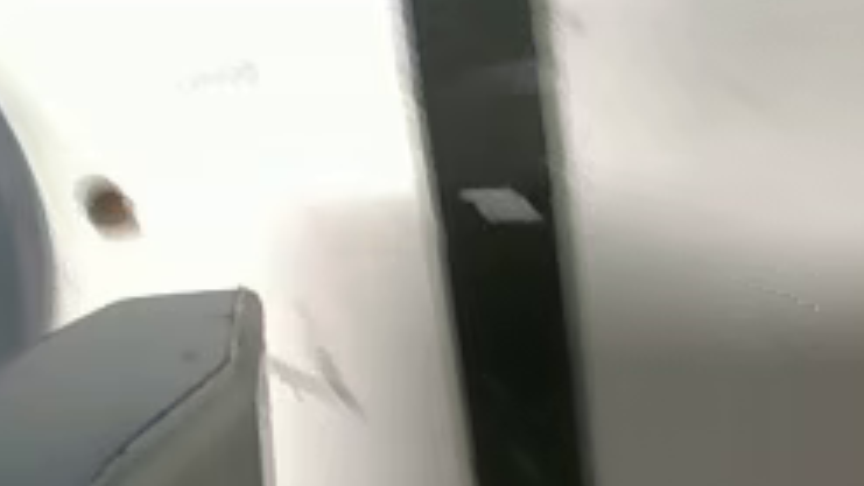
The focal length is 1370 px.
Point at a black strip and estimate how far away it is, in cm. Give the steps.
Position in the image: (487, 117)
Edge pixels: (417, 94), (548, 74)
Span in pixels = √((548 - 417)² + (94 - 74)²) = 133 px
Real span ≈ 1.9 cm
Distance from the camera = focal length · real span / span in pixels = 1370 · 1.9 / 133 = 19.6 cm
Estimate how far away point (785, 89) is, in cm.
18.1
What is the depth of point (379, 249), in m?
0.211
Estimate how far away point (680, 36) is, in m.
0.182
